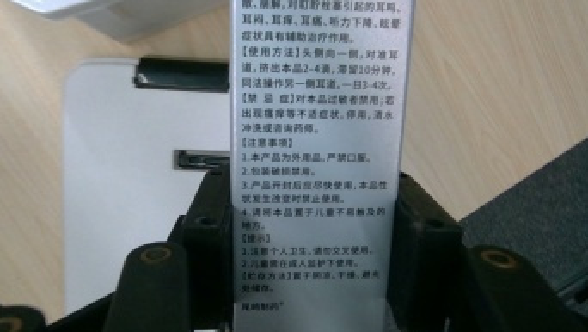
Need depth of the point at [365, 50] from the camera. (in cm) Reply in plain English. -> The camera sees the point at [365, 50] at a depth of 7.8 centimetres.
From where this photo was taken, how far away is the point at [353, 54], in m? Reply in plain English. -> The distance from the camera to the point at [353, 54] is 0.078 metres.
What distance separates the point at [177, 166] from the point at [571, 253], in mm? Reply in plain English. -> Taking depth into account, the point at [177, 166] and the point at [571, 253] are 1231 millimetres apart.
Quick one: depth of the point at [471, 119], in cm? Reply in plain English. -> The point at [471, 119] appears at a camera distance of 34.3 centimetres.
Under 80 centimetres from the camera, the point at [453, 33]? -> yes
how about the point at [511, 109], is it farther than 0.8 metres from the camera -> no
